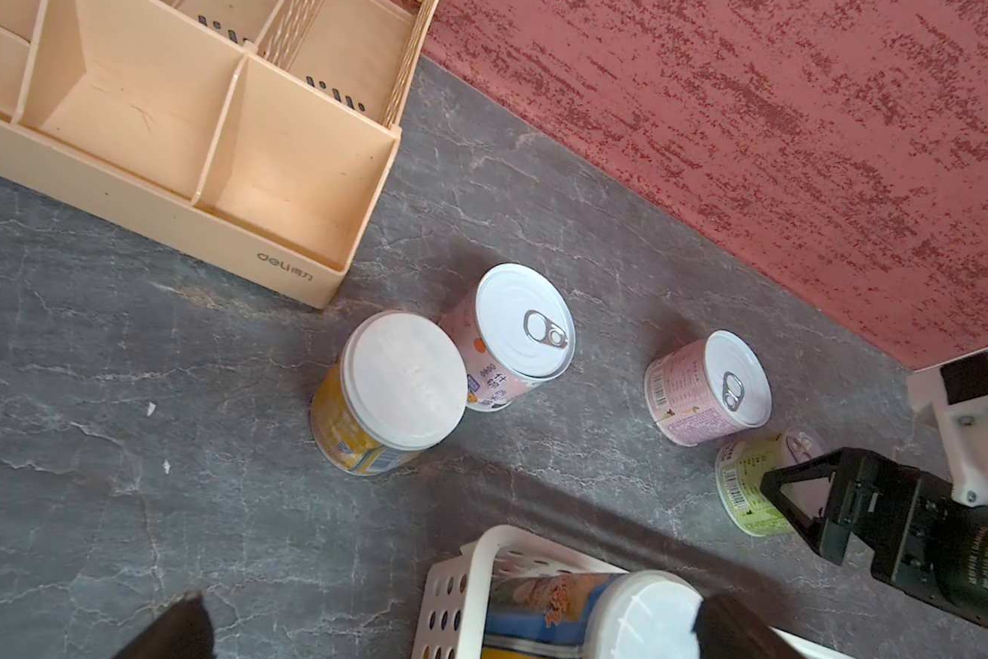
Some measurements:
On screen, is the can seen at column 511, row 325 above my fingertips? Yes
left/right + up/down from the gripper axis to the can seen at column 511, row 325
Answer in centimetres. Right 3.6 centimetres / down 4.8 centimetres
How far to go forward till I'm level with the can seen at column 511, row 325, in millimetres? 219 millimetres
